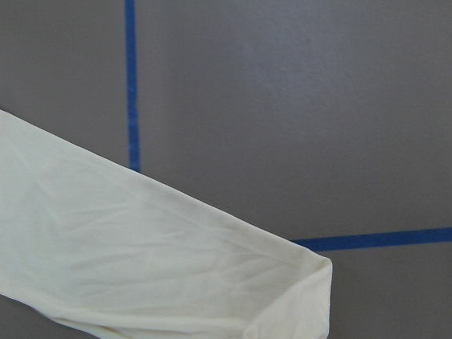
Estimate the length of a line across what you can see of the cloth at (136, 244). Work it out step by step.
Actual size ≈ 13.3 cm
Endpoints: (95, 335), (164, 185)
Size in the image = √((164 − 95)² + (335 − 185)²) = 165 px
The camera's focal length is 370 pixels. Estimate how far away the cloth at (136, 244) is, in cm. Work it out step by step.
Depth = focal length × actual size ÷ size in the image = 370 × 13.3 ÷ 165 = 29.8 cm
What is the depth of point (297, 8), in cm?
32.2
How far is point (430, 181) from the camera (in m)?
0.279
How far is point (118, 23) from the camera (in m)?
0.352
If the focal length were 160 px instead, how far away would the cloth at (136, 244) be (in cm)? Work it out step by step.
Depth = focal length × actual size ÷ size in the image = 160 × 13.3 ÷ 165 = 12.9 cm
